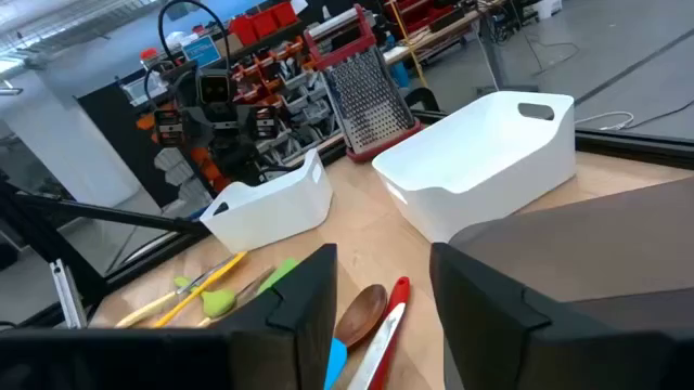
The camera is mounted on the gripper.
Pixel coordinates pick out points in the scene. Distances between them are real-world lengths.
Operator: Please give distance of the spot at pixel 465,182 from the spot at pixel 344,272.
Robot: about 0.20 m
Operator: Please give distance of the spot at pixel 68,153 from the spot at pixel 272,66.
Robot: about 3.60 m
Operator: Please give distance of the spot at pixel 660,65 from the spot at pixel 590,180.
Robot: about 2.65 m
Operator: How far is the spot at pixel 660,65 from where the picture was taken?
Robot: about 2.19 m
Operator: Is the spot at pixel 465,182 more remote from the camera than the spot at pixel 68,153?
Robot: no
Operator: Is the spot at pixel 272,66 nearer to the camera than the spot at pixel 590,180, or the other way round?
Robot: the spot at pixel 590,180
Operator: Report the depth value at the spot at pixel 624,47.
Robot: about 2.67 m
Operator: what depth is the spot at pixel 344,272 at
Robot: about 0.41 m
